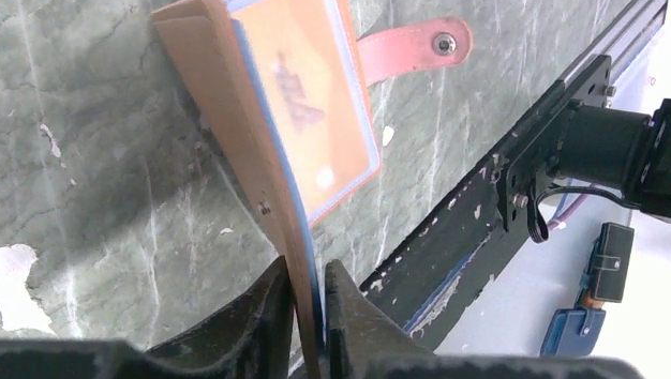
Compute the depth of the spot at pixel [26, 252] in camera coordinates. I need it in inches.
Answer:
5.4 in
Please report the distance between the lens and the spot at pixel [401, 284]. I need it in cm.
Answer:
30.0 cm
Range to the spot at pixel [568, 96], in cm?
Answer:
39.7 cm
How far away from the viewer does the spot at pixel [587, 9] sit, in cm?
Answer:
39.6 cm
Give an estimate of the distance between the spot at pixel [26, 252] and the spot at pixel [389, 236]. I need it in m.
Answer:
0.186 m
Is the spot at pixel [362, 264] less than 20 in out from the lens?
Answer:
yes
